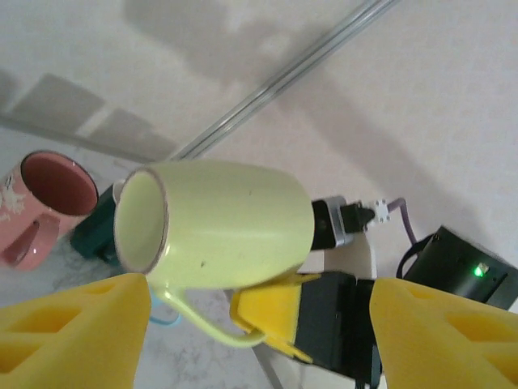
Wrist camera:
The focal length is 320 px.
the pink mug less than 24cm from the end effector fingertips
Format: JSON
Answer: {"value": false}
